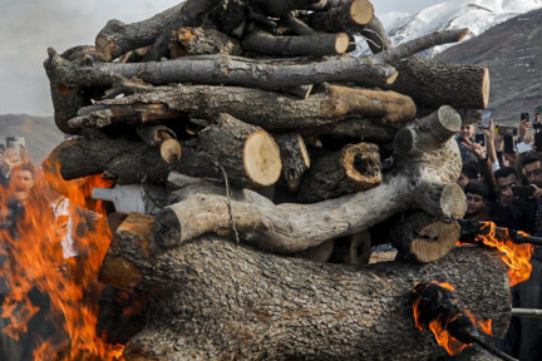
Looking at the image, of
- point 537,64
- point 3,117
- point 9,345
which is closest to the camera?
point 9,345

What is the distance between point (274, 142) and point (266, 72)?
0.61 meters

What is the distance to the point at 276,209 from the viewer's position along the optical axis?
15.7 ft

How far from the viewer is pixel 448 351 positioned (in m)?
5.02

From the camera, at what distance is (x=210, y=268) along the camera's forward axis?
4.36 metres

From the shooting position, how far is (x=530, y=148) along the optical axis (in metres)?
8.40

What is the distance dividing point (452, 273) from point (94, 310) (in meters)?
3.14

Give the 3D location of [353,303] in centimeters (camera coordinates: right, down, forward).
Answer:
(65, 98, 479)

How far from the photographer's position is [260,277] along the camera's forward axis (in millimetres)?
4517

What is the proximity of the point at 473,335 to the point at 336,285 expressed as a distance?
112 cm

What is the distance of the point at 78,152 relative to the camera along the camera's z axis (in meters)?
5.62

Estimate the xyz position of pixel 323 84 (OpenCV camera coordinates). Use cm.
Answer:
(45, -83, 521)

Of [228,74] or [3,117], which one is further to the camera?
[3,117]

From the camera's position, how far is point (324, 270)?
4895 millimetres

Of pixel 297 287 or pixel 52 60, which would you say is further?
pixel 52 60

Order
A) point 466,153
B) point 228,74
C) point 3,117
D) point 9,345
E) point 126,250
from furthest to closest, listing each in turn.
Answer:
point 3,117 > point 466,153 > point 9,345 > point 228,74 > point 126,250

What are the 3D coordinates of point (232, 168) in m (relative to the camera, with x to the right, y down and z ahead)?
(-0.29, -0.09, 4.63)

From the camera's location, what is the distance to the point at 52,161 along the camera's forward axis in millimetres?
6060

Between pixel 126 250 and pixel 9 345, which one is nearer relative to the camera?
pixel 126 250

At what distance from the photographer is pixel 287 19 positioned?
6.08 metres

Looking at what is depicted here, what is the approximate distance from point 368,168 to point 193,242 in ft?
5.66

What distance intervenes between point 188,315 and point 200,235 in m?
0.57

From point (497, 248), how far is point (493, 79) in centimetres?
4630
